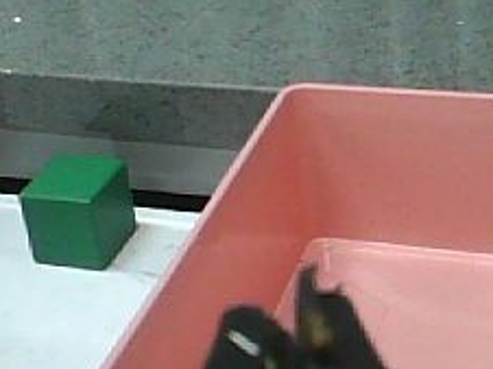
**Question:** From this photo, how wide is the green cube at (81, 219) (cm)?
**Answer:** 6.7

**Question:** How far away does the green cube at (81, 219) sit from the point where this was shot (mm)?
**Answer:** 626

